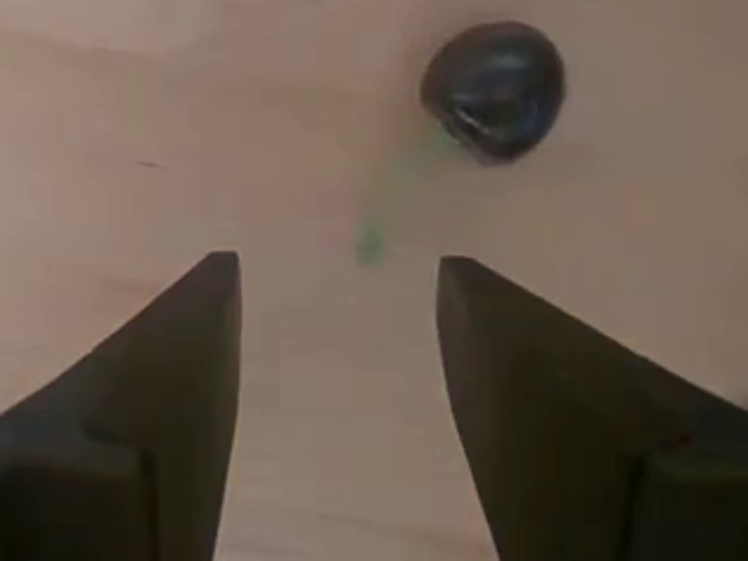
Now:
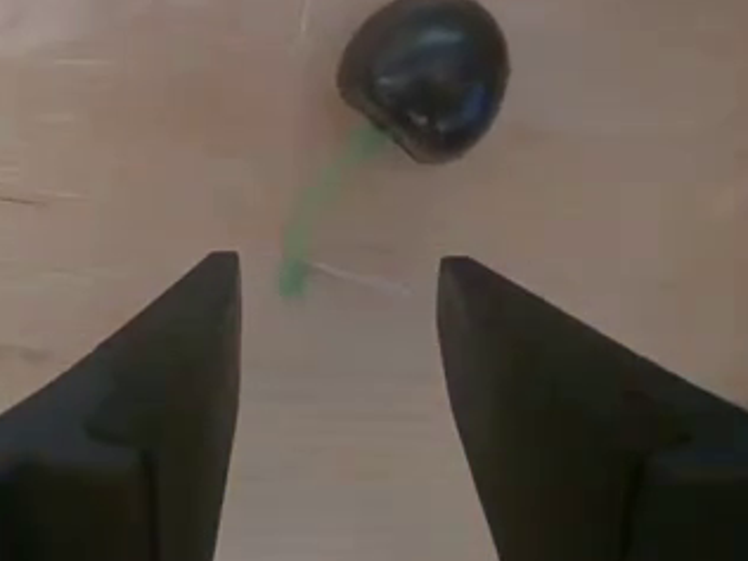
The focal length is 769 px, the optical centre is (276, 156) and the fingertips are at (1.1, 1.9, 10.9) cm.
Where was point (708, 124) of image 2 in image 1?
[747, 151]
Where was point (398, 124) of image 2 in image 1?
[466, 132]
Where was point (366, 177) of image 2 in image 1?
[435, 172]
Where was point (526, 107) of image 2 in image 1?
[582, 124]
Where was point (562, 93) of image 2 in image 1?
[615, 114]
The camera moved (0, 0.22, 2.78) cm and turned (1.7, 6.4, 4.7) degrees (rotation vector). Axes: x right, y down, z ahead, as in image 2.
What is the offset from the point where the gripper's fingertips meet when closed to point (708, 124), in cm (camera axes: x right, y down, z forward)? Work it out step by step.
Same point in image 1: (747, 151)
Lens distortion: small
Corrected for the turn = (747, 151) rotated by (-1.7, -6.4, -4.7) degrees = (635, 141)
Parallax in x = 635 − 708 = -73 px
Pixels from centre = 635 − 276 = 359 px
Depth = (focal length × move right − pixels from centre × move ahead) ÷ parallax = (769 × 0 − 359 × 2.78) ÷ (-73) = (0 − 998.02) ÷ (-73) = -998.02 ÷ (-73) = 13.7 cm
Right of the camera = (x − centre x) × depth ÷ focal length = (708 − 276) × 13.7 ÷ 769 = 7.7 cm
Down from the camera = (y − centre y) × depth ÷ focal length = (124 − 156) × 13.7 ÷ 769 = -0.6 cm
Offset = (right, down, depth) − fingertips = (7.7, -0.6, 13.7) − (1.1, 1.9, 10.9) = (6.6, -2.5, 2.8) cm
Would closing now pinch that exact spot? no
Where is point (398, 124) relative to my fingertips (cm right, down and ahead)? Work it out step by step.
Same point in image 1: (466, 132)
Lens distortion: small
Corrected for the turn = (466, 132) rotated by (-1.7, -6.4, -4.7) degrees = (375, 143)
Parallax in x = 375 − 398 = -23 px
Pixels from centre = 375 − 276 = 99 px
Depth = (focal length × move right − pixels from centre × move ahead) ÷ parallax = (769 × 0 − 99 × 2.78) ÷ (-23) = (0 − 275.22) ÷ (-23) = -275.22 ÷ (-23) = 12.0 cm
Right of the camera = (x − centre x) × depth ÷ focal length = (398 − 276) × 12.0 ÷ 769 = 1.9 cm
Down from the camera = (y − centre y) × depth ÷ focal length = (124 − 156) × 12.0 ÷ 769 = -0.5 cm
Offset = (right, down, depth) − fingertips = (1.9, -0.5, 12.0) − (1.1, 1.9, 10.9) = (0.8, -2.4, 1.1) cm
Would closing now pinch that exact spot? no
